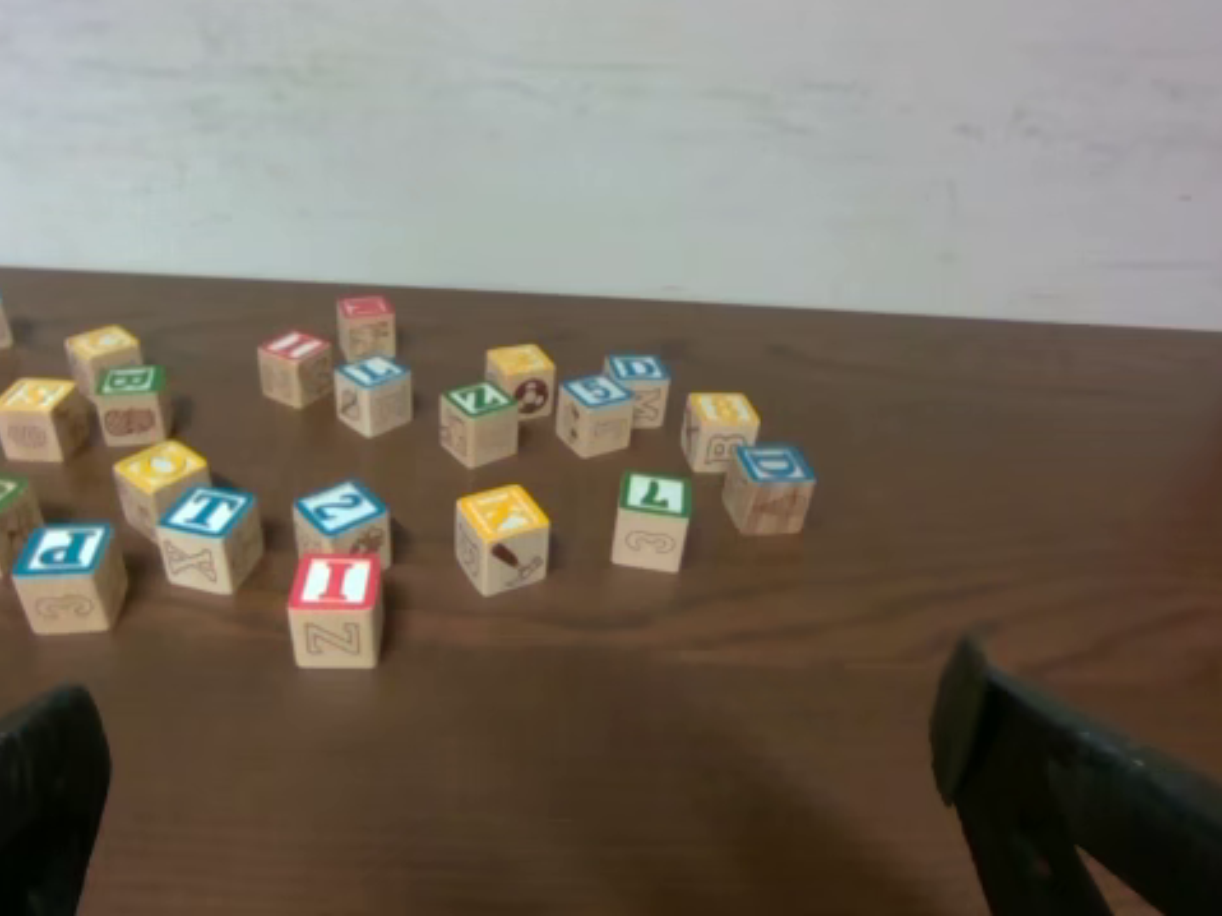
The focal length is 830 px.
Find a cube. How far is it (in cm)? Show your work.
Location: (503, 529)
Edges: (489, 490), (516, 585)
Span in pixels = sqrt((516 - 489)^2 + (585 - 490)^2) = 99 px
Real span: about 4.1 cm
Depth = focal length * real span / span in pixels = 830 * 4.1 / 99 = 34.4 cm
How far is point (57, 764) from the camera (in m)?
0.083
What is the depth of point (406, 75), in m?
0.534
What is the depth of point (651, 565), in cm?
35.6
